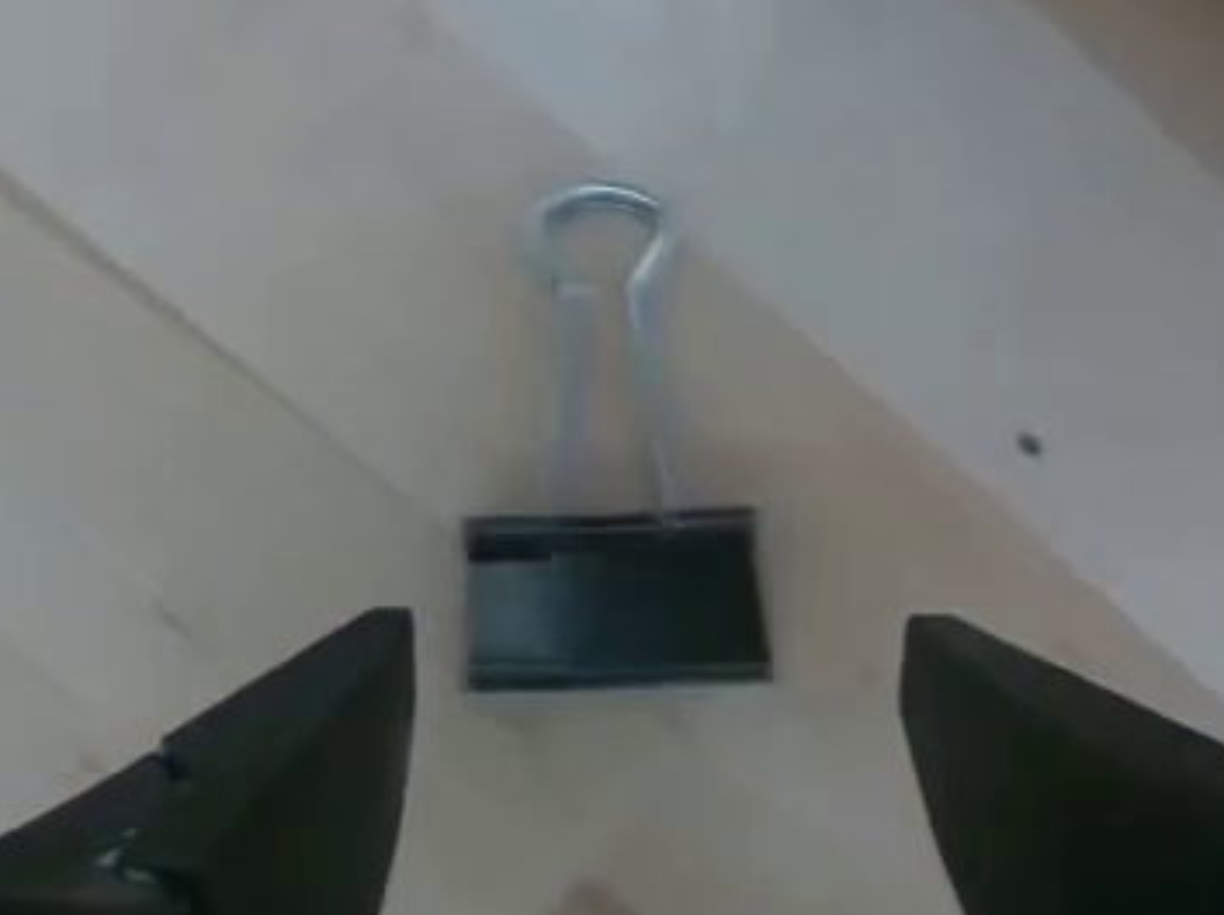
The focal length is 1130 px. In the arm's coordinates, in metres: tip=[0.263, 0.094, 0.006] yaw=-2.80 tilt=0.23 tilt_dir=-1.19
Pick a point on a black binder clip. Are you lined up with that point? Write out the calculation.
Black binder clip: at (608, 594)
Going straight down, the gripper lands at: (656, 614)
Error right in the picture ≈ -0.006 m
Error up in the picture ≈ 0.002 m
Picture right, in the arm's axes = (cos(yaw), sin(yaw)) = (cos(-2.80), sin(-2.80)) = (-0.942, -0.335)
Picture up, in the arm's axes = (-sin(yaw), cos(yaw)) = (0.335, -0.942)
Move = error right × picture right + error up × picture up = -0.006 × (-0.942, -0.335) + 0.002 × (0.335, -0.942) = (0.006, 0.000) m
Target = tip + move = (0.263, 0.094) + (0.006, 0.000) = (0.269, 0.094) m
Length of the move = √(0.006² + 0.000²) = 0.006 m
Lined up (within 0.02 m)? 0.006 < 0.02, so yes
